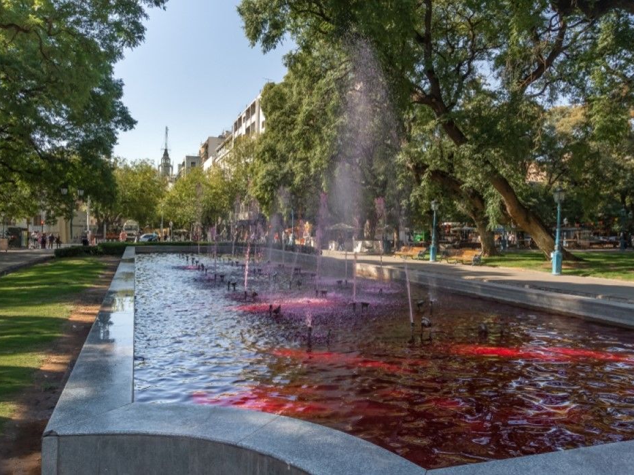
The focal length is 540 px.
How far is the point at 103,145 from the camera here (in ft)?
79.0

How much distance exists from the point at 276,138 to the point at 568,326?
29.1 meters

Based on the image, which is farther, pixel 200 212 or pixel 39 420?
pixel 200 212

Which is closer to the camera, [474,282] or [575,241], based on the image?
[474,282]

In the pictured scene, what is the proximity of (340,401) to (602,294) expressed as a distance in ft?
34.5

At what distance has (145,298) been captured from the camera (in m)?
13.4

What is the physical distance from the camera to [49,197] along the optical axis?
2697cm

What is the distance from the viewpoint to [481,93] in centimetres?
2174

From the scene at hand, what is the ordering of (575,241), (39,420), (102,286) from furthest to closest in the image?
(575,241) > (102,286) > (39,420)

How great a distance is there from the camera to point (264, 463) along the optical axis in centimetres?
308

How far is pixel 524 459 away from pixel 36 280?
52.2 ft

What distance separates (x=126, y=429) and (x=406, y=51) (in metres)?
17.5

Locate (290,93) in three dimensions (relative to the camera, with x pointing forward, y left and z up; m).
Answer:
(33.54, 1.64, 8.92)

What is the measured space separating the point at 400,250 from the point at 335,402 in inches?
1190

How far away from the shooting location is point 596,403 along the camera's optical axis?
223 inches

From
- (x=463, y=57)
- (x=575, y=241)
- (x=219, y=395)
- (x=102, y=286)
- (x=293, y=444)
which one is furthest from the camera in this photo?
(x=575, y=241)

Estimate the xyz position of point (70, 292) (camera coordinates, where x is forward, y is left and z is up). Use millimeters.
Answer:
(13278, 6050, -1341)

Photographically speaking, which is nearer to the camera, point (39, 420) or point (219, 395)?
point (39, 420)

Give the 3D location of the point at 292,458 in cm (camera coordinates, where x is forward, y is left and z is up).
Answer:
(298, 13, -122)

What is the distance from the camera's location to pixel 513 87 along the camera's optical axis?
1993 centimetres

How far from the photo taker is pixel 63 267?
2095 cm

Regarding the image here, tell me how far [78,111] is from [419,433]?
14178 mm

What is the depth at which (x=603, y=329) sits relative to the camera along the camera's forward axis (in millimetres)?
10123
